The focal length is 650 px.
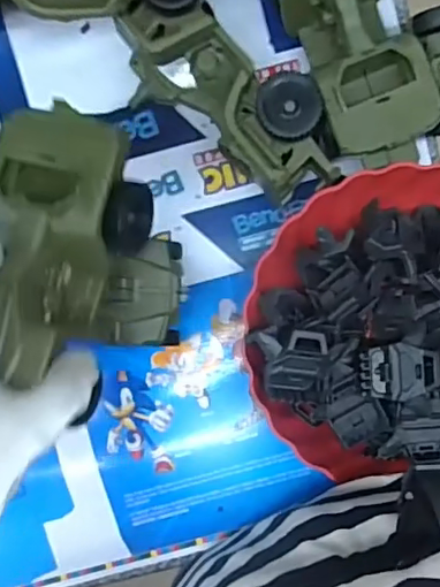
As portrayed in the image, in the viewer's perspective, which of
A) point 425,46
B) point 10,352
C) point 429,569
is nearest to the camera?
point 429,569

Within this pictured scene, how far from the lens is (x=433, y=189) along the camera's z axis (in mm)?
486

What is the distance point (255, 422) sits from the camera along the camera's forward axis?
0.528m

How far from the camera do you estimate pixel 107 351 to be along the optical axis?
0.544 m

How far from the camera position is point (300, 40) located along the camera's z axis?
0.522m

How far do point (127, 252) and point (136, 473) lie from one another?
0.202 m

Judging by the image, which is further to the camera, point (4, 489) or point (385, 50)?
point (385, 50)

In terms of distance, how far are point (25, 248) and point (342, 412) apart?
240 mm

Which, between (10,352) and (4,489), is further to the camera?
(10,352)

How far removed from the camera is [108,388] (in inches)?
21.34

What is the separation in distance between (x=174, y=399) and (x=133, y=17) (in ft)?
0.904

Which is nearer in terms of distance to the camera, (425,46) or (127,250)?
(127,250)

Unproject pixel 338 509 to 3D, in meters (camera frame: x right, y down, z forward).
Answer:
(0.074, 0.137, 0.392)

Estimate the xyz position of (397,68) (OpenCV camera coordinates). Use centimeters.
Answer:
(12.9, -15.8, 48.7)

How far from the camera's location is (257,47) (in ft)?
1.799

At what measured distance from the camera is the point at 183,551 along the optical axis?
1.739ft

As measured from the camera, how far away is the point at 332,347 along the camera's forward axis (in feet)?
1.544

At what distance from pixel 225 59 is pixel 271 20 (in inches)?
2.91

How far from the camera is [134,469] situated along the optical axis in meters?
0.535

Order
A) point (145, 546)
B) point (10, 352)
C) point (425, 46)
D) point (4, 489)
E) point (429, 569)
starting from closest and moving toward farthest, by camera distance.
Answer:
point (429, 569) → point (4, 489) → point (10, 352) → point (425, 46) → point (145, 546)

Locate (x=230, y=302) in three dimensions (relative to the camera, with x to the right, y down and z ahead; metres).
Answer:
(0.010, 0.009, 0.540)

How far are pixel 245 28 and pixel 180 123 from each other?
0.294 ft

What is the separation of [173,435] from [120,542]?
10.3 centimetres
